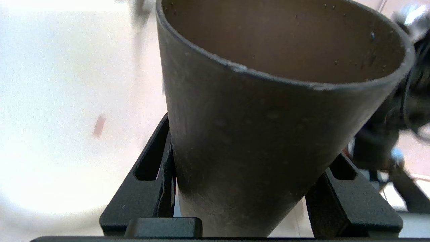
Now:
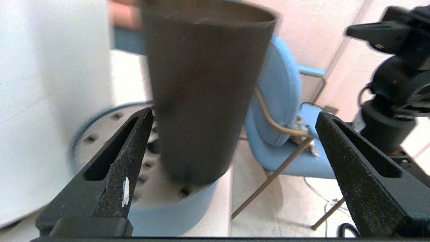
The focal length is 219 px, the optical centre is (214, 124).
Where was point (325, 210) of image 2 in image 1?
hidden
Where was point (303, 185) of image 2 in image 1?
hidden
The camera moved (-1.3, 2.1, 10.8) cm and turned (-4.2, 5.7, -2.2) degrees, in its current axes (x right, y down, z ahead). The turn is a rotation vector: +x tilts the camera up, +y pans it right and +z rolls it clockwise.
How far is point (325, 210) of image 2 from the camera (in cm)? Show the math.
Same point in image 1: hidden, so can't triangulate
Depth ≈ 119.3 cm
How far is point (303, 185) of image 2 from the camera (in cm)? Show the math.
Same point in image 1: hidden, so can't triangulate
Depth ≈ 130.9 cm
